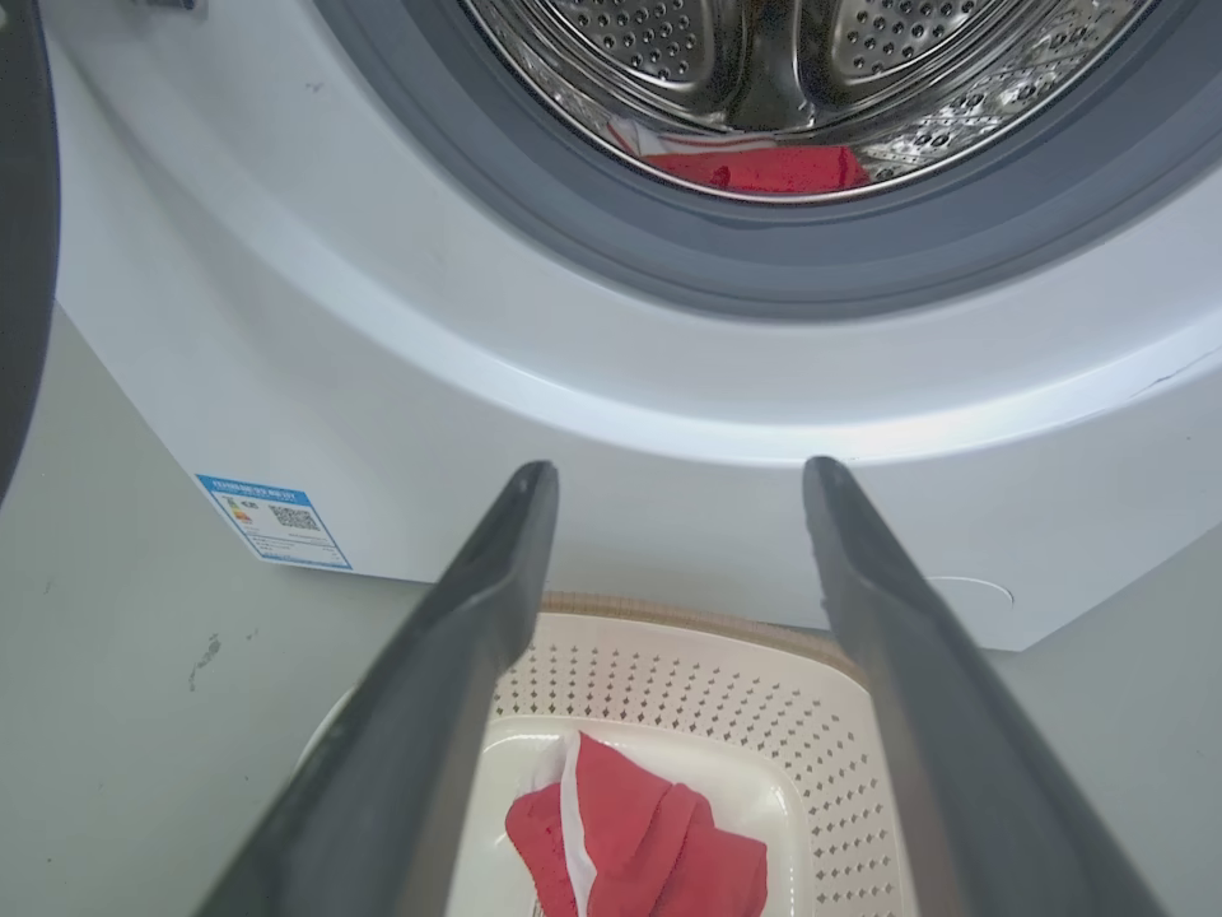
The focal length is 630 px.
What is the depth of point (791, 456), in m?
0.335
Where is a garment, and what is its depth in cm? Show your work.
Pixel: (647, 841)
Opposite edges: (505, 824), (717, 824)
Apparent size = 717 - 505 = 212 px
Actual size ≈ 13.5 cm
Distance from the camera = focal length · actual size / apparent size = 630 · 13.5 / 212 = 40.1 cm
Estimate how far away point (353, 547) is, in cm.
44.5
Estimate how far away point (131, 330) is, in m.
0.291
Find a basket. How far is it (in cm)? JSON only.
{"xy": [825, 790], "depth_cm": 41.5}
